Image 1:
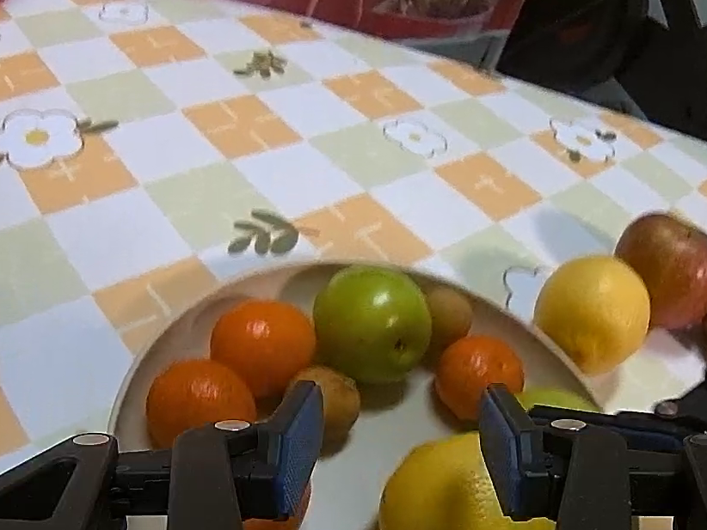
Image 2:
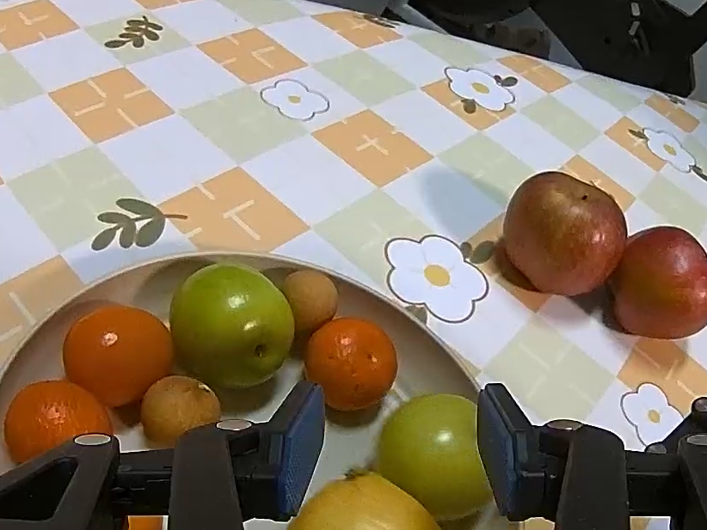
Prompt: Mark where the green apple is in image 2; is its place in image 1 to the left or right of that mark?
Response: right

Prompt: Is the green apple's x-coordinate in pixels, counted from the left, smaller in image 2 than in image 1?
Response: yes

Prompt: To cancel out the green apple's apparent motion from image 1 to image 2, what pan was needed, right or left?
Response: left

